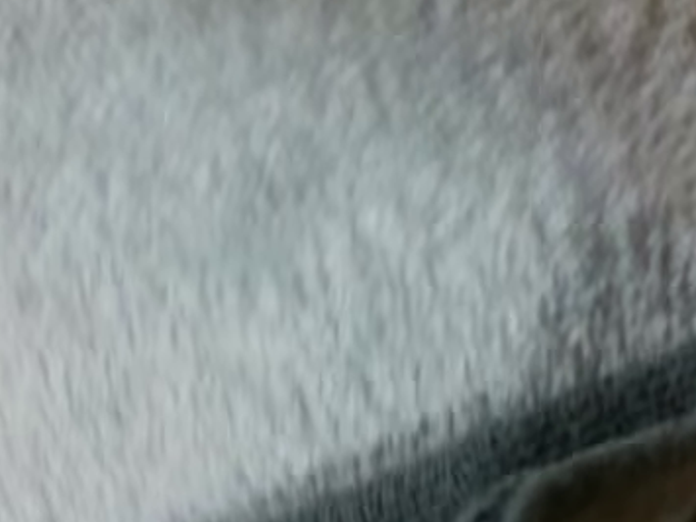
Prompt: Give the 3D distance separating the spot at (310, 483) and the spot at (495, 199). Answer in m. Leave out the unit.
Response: 0.046

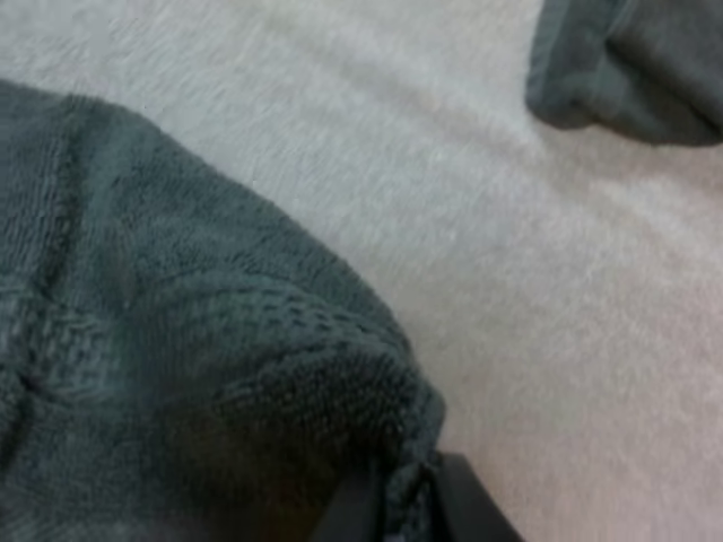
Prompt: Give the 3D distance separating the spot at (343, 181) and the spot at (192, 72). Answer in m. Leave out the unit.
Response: 0.100

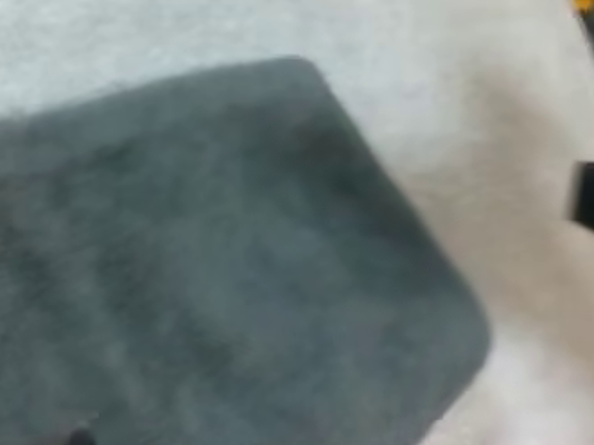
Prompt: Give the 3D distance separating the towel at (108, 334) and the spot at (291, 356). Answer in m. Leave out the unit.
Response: 0.070

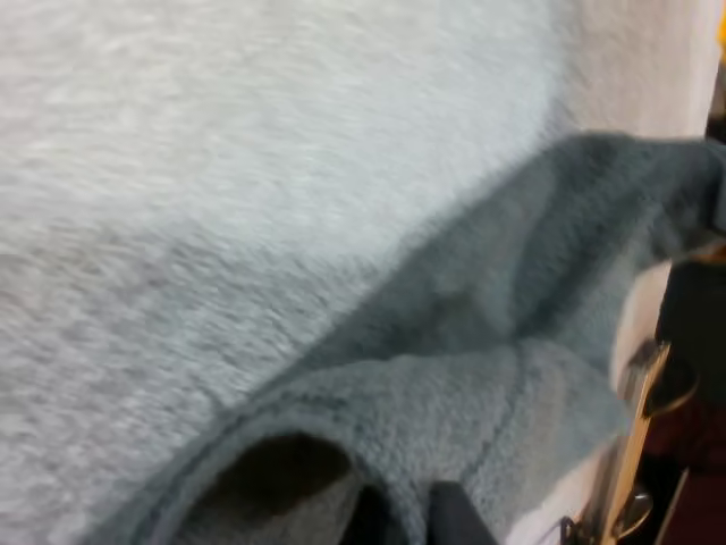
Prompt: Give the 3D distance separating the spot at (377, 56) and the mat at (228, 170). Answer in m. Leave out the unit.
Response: 0.053

